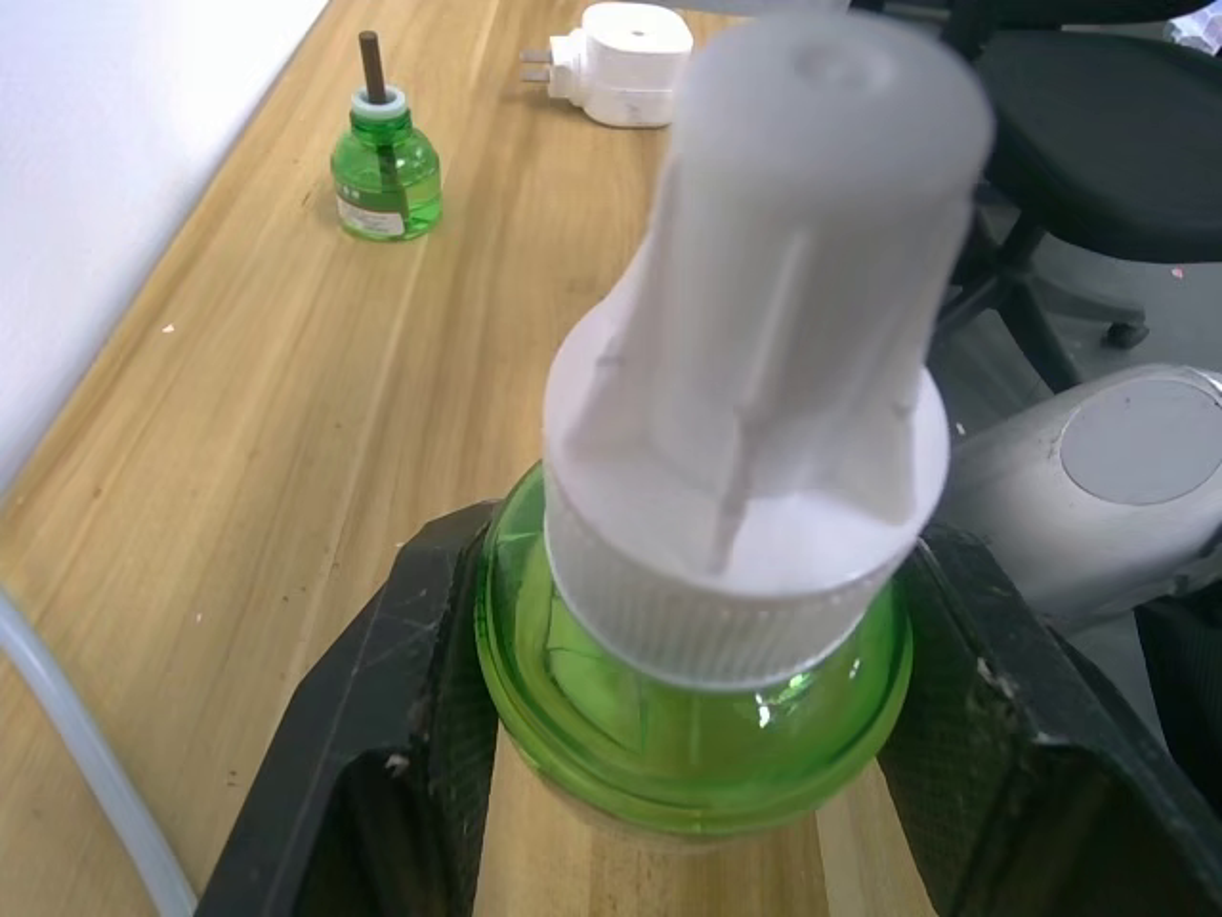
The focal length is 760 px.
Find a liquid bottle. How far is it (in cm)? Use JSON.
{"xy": [694, 639], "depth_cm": 5.7}
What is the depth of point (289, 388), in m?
0.25
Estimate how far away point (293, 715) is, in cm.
6.1
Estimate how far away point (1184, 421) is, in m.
0.27
